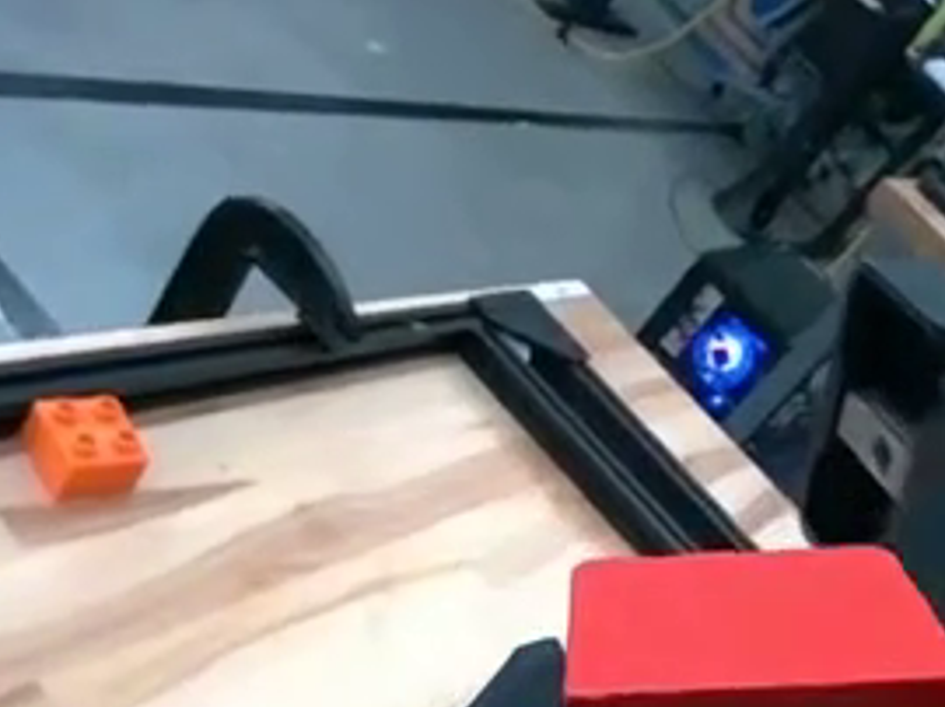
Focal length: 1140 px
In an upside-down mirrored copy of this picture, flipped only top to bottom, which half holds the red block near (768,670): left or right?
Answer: right
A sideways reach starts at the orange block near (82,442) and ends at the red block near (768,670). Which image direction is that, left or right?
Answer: right
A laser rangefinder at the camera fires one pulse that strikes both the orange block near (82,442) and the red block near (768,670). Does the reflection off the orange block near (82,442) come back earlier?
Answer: no
